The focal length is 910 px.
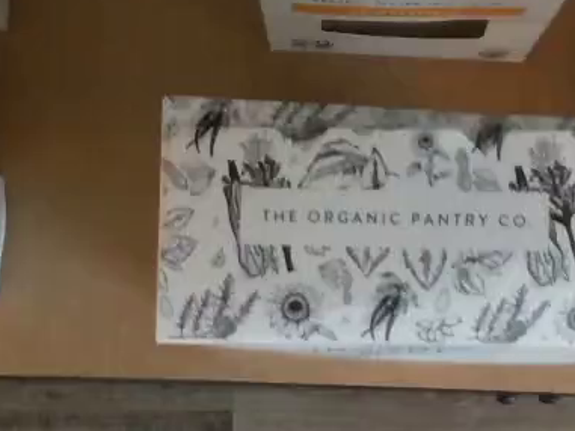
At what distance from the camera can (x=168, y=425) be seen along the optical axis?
1.559ft

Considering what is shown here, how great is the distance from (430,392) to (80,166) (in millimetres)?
213

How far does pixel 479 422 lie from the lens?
1.547 feet

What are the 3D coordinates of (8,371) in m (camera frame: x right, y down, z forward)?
(-0.125, 0.070, 0.410)

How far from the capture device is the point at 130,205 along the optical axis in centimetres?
41.8

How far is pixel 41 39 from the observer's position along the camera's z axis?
432 millimetres

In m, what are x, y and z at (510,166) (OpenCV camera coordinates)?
(0.055, -0.012, 0.225)

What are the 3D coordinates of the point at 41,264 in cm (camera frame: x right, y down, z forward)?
(-11.1, 2.2, 41.5)

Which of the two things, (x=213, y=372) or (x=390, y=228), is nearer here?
(x=390, y=228)

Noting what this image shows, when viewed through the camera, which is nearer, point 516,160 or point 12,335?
point 516,160

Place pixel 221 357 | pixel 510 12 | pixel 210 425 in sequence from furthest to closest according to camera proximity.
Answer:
pixel 210 425, pixel 221 357, pixel 510 12

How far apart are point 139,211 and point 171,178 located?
189 millimetres

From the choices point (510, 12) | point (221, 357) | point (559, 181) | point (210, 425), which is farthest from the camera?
point (210, 425)

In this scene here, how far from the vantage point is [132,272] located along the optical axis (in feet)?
1.36

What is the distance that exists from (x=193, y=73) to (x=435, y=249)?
23.1cm

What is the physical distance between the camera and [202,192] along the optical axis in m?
0.23

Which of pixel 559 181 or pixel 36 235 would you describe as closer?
pixel 559 181

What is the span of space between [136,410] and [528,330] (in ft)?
0.97

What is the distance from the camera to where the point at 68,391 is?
1.573 ft

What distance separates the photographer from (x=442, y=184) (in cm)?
22.6

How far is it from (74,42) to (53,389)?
0.18 m

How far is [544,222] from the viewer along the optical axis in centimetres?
22.3

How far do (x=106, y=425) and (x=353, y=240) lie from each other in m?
0.29
